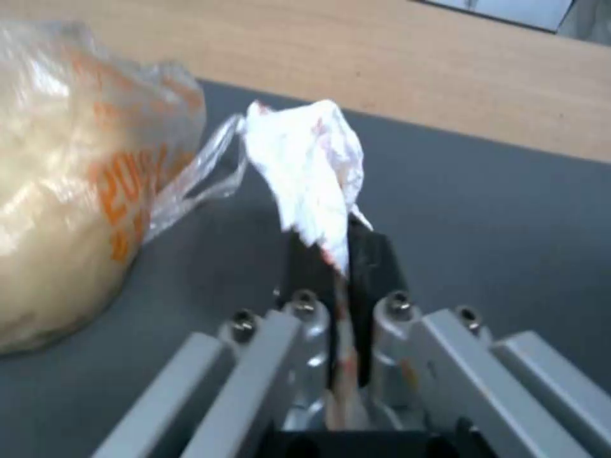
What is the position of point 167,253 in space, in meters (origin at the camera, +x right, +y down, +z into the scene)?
(-0.055, 0.007, 0.123)

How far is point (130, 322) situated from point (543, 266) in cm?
19.5

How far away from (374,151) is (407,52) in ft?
0.515

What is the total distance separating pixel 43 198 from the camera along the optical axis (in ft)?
0.256

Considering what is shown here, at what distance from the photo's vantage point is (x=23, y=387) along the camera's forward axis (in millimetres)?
90

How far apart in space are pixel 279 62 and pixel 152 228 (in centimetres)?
15.6

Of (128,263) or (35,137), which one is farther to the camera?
(128,263)

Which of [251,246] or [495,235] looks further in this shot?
[495,235]

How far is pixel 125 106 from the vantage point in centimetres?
9.6

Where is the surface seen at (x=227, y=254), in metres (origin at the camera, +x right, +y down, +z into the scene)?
(-0.033, 0.008, 0.129)

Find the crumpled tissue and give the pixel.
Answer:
(309, 175)

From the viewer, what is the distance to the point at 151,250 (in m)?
0.122

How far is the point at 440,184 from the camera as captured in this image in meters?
0.185

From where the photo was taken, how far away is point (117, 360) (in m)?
0.099

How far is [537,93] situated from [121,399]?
384 millimetres

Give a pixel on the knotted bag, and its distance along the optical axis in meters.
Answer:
[76, 191], 0.084 meters

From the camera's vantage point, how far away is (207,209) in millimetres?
139

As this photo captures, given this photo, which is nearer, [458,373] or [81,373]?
[458,373]

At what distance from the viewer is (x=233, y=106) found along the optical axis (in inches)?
7.39
